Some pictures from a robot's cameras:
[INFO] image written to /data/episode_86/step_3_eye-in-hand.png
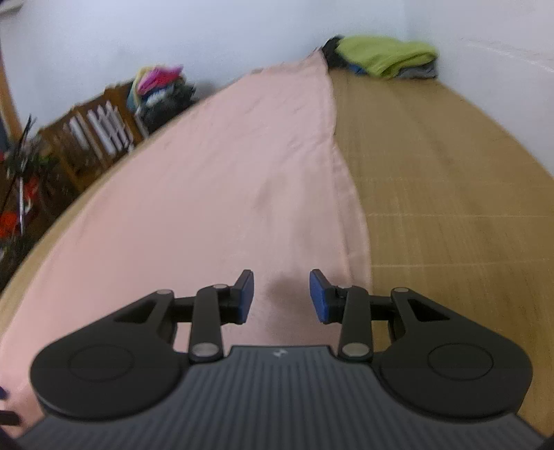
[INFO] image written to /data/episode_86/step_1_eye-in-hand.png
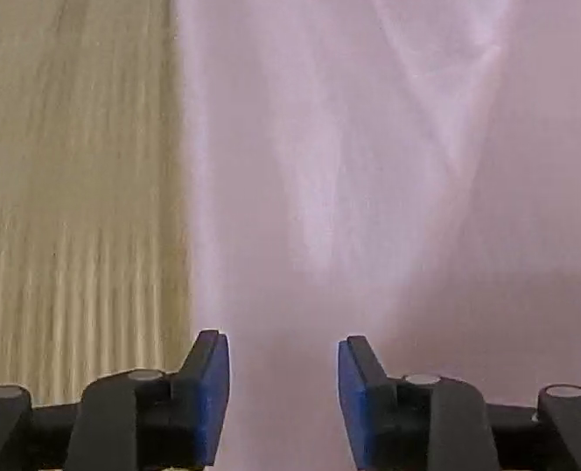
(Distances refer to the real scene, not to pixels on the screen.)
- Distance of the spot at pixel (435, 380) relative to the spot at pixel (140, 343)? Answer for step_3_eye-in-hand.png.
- 7.5 centimetres
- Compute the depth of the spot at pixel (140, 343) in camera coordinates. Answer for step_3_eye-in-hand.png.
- 5.7 centimetres
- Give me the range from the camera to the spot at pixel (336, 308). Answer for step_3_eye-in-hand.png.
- 9.8 centimetres
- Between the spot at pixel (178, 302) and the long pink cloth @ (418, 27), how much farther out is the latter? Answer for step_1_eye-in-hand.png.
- 8.4 centimetres
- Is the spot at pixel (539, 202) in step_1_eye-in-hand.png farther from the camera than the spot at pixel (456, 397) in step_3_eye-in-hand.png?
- Yes
